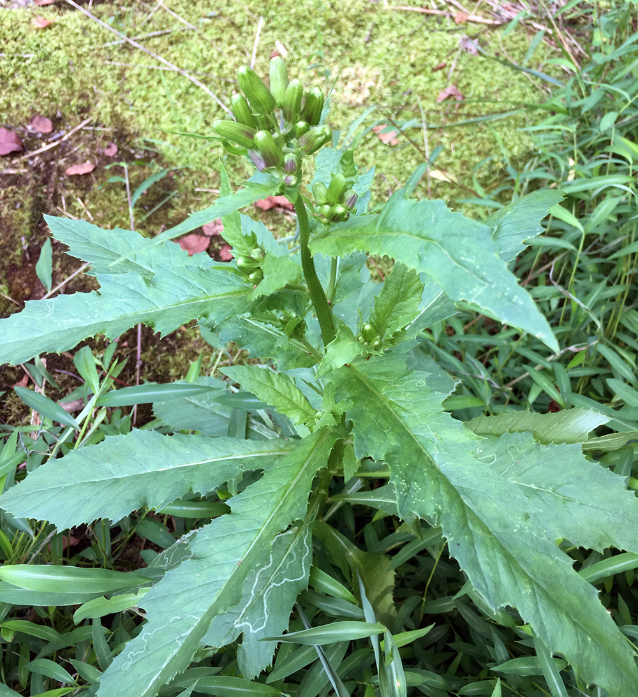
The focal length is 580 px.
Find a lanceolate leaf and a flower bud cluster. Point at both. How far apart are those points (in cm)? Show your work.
Lanceolate leaf: at (443, 256), depth ≈ 16.8 cm
Flower bud cluster: at (275, 122), depth ≈ 19.8 cm
Gap in the image plane ≈ 7.1 cm
Depth gap = 19.8 - 16.8 = 3.0 cm
Distance = √(gap in the image plane² + depth gap²) = √(7.1² + 3.0²) = 7.7 cm
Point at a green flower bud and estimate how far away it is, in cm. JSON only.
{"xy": [278, 79], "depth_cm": 19.7}
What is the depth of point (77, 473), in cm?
26.2
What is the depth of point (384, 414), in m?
0.23
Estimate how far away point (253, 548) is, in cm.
22.4
